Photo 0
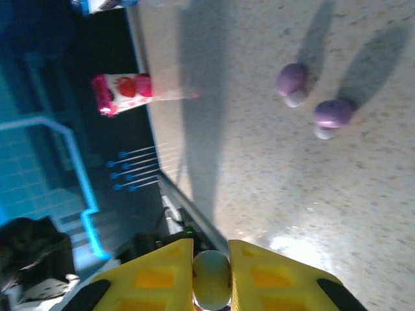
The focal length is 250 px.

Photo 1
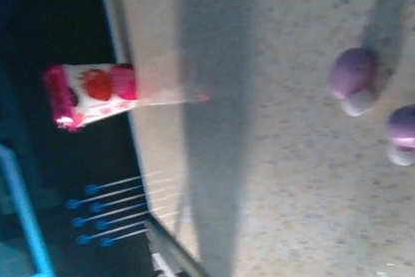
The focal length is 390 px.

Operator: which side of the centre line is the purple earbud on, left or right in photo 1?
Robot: right
